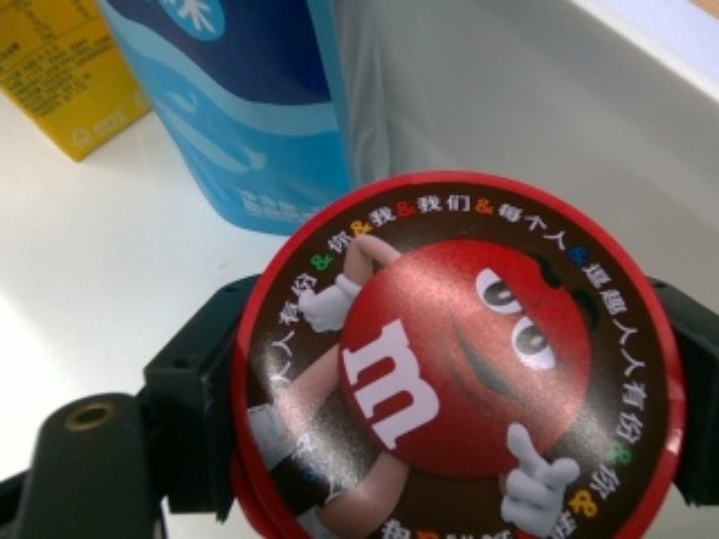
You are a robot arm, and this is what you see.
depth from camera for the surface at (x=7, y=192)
roughly 0.188 meters
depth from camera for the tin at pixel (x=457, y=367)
roughly 0.070 meters
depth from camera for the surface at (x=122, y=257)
roughly 0.176 meters
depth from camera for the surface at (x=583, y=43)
roughly 0.111 meters
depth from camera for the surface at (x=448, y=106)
roughly 0.161 meters
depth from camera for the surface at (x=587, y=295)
roughly 0.072 meters
